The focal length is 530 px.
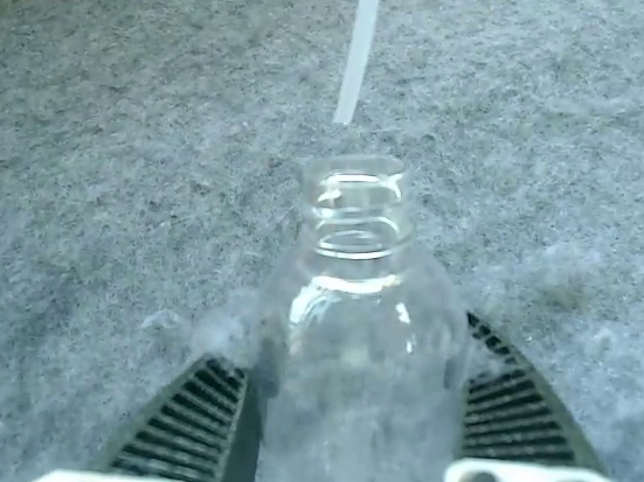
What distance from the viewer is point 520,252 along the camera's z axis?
203 mm

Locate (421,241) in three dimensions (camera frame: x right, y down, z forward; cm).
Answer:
(3.9, 0.0, 20.7)

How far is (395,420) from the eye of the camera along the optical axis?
10.6cm

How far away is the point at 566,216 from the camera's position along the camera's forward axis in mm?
212

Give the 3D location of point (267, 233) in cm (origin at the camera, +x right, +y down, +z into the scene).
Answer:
(-2.2, -0.3, 20.9)

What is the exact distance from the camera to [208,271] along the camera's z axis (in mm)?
199

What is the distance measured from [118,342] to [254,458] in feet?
0.314

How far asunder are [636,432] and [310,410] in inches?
4.54

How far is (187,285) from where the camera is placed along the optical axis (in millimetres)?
196

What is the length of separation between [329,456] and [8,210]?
0.583 feet

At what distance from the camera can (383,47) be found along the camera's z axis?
27.5 cm

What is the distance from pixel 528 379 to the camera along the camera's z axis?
0.327ft

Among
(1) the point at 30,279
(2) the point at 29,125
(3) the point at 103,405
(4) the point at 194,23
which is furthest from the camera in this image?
(4) the point at 194,23

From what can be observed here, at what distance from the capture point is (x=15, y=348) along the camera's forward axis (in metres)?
0.182

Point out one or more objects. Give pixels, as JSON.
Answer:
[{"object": "clear bottle", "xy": [359, 224]}, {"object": "thin tube", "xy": [359, 49]}]

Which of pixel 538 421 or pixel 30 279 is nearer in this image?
pixel 538 421

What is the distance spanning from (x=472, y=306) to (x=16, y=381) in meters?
0.159

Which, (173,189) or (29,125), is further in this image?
(29,125)
